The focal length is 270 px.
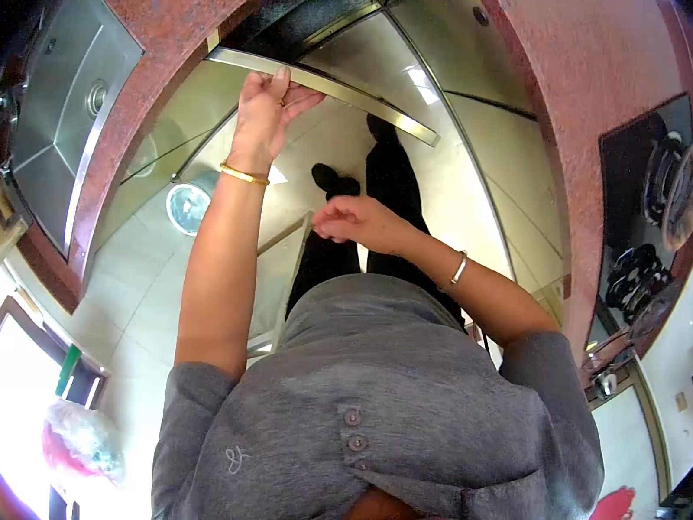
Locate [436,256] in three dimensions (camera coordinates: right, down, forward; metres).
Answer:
(0.108, -0.005, 0.309)

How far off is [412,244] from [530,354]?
20.9 centimetres

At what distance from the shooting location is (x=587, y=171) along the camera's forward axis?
0.249m

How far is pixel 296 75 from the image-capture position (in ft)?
0.849

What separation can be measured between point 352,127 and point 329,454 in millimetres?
1049

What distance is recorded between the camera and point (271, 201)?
1.403 metres

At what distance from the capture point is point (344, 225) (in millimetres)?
338

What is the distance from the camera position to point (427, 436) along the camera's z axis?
144 mm

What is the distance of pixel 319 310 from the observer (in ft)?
1.187

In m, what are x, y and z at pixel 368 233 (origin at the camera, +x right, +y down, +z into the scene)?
(0.026, -0.032, 0.323)

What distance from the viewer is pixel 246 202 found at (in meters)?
0.263

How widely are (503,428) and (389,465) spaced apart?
8.1cm

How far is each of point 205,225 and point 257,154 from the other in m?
0.092

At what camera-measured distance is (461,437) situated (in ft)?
0.445

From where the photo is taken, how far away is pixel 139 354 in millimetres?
584

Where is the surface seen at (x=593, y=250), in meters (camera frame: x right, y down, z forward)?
(0.449, -0.018, 0.330)
